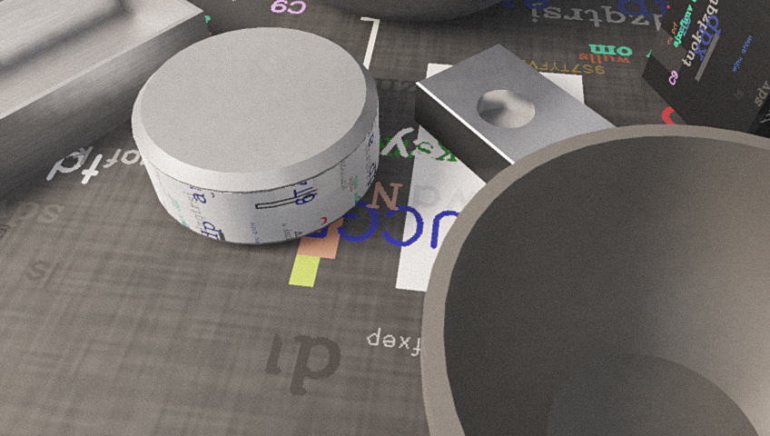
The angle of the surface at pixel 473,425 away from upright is 35 deg.
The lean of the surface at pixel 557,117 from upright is 90 deg.
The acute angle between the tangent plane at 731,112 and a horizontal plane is 90 deg.
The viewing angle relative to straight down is 40 deg.
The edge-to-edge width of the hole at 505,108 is 0.022 m.
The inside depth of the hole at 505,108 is 0.009 m.
